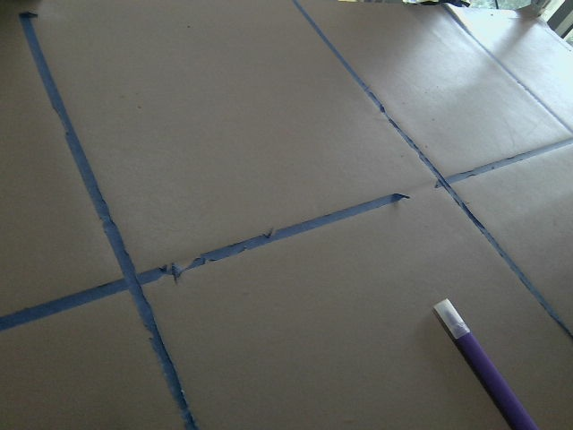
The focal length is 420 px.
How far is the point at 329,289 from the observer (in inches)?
15.03

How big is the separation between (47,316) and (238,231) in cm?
16.5

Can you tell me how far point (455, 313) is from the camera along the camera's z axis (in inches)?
15.69

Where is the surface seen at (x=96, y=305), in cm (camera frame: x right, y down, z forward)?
(-14.0, 6.5, 30.6)

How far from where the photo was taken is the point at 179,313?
32.3 cm

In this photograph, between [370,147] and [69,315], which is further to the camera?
[370,147]

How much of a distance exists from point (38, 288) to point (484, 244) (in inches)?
17.90

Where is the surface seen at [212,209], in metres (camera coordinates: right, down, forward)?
(-0.070, -0.008, 0.392)

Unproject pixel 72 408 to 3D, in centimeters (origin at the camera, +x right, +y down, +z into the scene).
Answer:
(-13.7, 12.2, 26.5)

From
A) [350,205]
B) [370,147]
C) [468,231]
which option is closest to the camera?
[350,205]

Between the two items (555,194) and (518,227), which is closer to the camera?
(518,227)

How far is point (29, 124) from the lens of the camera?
14.89 inches

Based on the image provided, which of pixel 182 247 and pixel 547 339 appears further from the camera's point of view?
pixel 547 339

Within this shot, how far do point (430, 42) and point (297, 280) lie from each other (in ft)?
1.99

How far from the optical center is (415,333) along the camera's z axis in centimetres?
38.5

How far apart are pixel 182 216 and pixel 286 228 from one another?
0.328 ft

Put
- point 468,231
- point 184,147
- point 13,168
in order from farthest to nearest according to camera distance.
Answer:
point 468,231 > point 184,147 > point 13,168

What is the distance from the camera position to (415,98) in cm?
63.5

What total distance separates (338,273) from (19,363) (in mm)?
260

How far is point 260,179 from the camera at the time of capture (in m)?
0.43

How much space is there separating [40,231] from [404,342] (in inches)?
12.56

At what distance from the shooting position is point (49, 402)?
26.3 cm

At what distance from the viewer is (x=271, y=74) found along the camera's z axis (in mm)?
546
